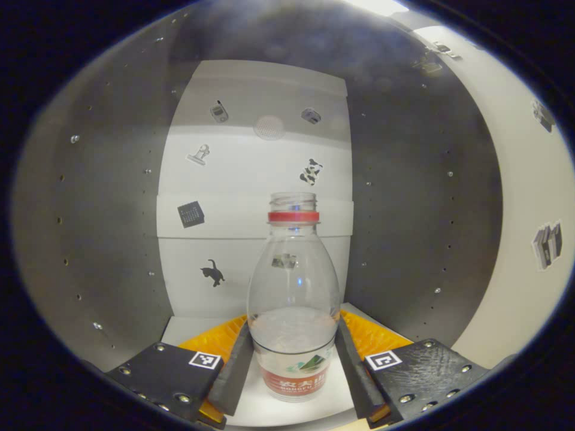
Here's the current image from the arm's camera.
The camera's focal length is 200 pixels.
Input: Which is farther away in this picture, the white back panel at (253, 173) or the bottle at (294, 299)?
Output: white back panel
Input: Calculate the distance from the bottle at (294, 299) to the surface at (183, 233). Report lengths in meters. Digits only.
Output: 0.264
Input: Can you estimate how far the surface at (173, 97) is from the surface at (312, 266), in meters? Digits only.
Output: 0.379
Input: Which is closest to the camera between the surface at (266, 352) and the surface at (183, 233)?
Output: surface at (266, 352)
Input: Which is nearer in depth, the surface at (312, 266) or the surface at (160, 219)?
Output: surface at (312, 266)
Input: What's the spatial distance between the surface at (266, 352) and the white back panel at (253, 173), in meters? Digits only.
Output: 0.296
